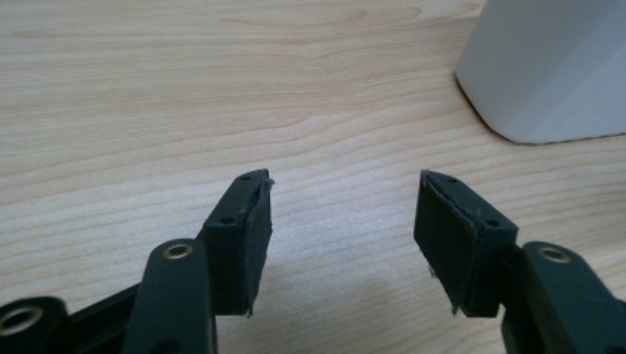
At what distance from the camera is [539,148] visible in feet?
0.54

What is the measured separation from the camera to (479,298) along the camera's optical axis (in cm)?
7.3

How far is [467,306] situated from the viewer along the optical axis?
7.5 centimetres

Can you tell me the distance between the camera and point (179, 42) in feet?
0.62

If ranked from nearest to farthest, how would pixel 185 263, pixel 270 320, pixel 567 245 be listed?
pixel 185 263 < pixel 270 320 < pixel 567 245

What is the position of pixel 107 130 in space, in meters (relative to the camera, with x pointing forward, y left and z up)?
(0.149, 0.096, 0.022)

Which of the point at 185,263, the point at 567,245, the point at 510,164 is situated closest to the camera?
the point at 185,263

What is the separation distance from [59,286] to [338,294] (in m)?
0.10

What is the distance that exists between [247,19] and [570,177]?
0.20m

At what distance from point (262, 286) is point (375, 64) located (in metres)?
0.14

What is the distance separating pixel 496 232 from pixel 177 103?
0.495ft

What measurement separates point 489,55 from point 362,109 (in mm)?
67

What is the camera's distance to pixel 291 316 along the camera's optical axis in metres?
0.11

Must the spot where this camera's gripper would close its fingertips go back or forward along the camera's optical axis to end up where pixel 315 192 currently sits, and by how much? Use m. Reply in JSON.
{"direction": "forward", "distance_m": 0.027}

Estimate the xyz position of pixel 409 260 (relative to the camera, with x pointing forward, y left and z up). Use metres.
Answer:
(0.126, -0.039, -0.033)

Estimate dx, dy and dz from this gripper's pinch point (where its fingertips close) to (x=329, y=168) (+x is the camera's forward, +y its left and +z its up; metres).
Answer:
(0.035, 0.002, 0.010)

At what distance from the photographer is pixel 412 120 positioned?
16.9cm

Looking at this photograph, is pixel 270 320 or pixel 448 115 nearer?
pixel 270 320

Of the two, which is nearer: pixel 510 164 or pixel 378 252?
pixel 378 252

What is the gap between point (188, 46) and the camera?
0.19m

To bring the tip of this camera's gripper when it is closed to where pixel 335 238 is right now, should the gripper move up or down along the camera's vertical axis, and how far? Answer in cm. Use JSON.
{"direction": "down", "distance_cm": 1.8}

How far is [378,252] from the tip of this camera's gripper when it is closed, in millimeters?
32

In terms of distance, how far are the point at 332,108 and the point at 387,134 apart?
32 mm

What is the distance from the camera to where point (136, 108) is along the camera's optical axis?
0.519 feet

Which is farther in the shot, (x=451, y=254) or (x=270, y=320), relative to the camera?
(x=270, y=320)

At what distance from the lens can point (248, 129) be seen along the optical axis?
157mm

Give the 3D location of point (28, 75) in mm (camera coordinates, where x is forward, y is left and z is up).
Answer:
(165, 147, 52)
